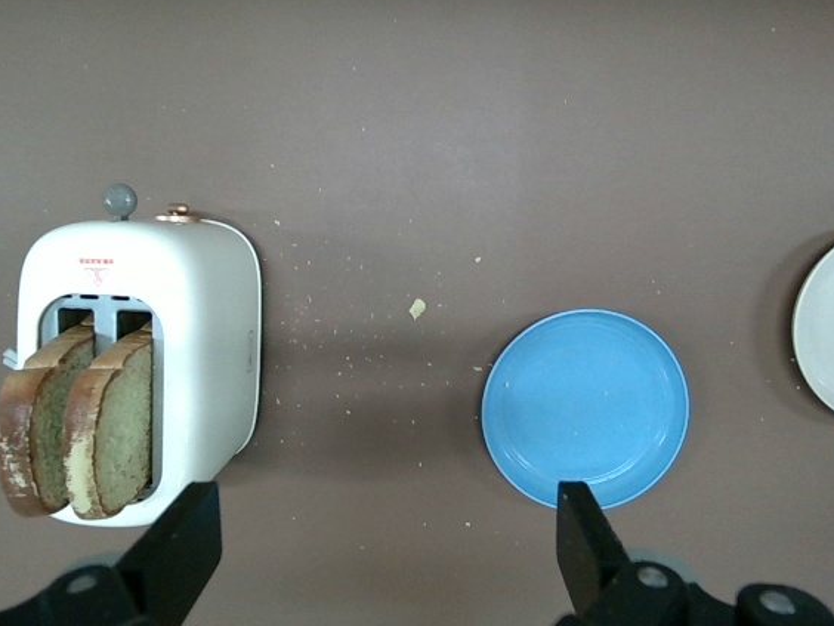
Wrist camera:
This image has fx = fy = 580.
According to the wrist camera, the toaster sits relative to the claw's center line at 1.8 inches up.
The straight-line distance between the gripper tips and the blue plate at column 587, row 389 is 16.9 inches.
Centering the tool tip on the toaster calls for a sideways translation of 6.4 inches left.
The side offset from the fingertips to the bread slice at column 28, row 419 works out to 8.8 inches left.
